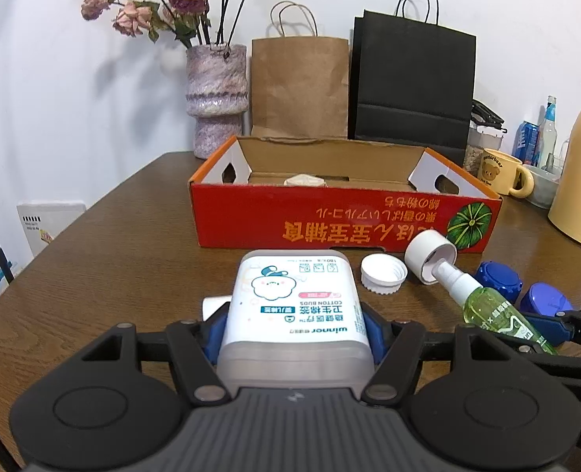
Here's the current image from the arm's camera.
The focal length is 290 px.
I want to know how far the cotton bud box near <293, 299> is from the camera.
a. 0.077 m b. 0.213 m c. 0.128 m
c. 0.128 m
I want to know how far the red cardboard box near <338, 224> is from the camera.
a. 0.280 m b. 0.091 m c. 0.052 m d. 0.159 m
a. 0.280 m
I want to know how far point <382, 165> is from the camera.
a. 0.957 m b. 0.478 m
b. 0.478 m
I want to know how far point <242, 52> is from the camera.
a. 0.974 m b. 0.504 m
b. 0.504 m
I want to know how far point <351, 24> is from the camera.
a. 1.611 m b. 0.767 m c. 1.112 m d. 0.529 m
d. 0.529 m
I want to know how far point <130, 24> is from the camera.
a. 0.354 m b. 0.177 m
a. 0.354 m
